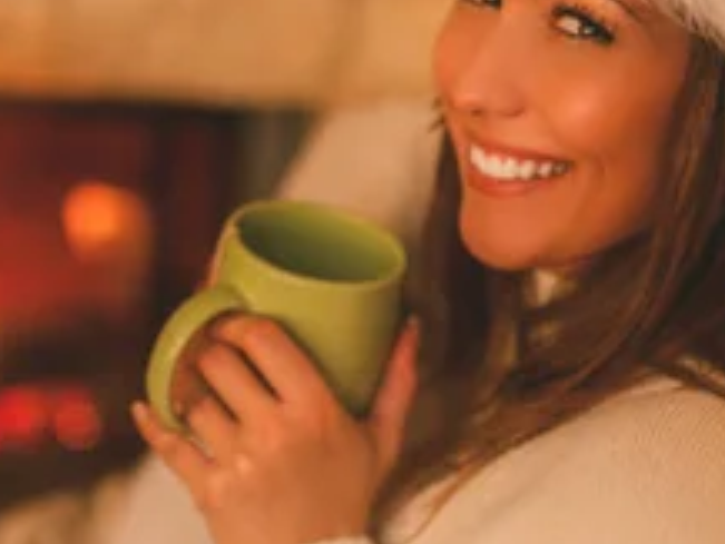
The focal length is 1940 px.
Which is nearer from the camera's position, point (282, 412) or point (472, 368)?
point (282, 412)

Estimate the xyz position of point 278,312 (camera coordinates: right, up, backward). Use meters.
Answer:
(-0.05, -0.02, -1.08)

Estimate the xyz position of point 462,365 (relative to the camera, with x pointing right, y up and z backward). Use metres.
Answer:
(0.07, -0.07, -1.36)

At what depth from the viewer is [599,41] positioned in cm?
108

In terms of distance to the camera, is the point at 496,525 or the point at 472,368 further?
the point at 472,368

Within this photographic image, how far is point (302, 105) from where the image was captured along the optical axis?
189cm

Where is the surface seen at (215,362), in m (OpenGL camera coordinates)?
(-0.08, -0.05, -1.07)

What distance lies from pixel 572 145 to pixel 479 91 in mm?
60

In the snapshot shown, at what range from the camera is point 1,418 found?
215 centimetres

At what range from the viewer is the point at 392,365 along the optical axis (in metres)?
1.14

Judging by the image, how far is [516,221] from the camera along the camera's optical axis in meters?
1.12

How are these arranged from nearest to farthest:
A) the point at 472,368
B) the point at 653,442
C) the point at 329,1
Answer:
1. the point at 653,442
2. the point at 472,368
3. the point at 329,1

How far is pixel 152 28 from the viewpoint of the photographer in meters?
1.74

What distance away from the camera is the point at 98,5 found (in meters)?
1.73

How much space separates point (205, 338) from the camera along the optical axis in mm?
1080

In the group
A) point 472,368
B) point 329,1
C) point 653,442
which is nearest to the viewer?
point 653,442

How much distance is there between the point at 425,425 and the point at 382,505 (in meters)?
0.27

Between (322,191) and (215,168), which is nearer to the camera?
(322,191)

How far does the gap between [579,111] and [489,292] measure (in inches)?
10.7

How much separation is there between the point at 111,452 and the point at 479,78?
1183 mm

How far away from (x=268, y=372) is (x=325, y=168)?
1.39ft

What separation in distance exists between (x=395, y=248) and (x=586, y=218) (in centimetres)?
12

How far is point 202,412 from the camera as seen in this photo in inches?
42.6
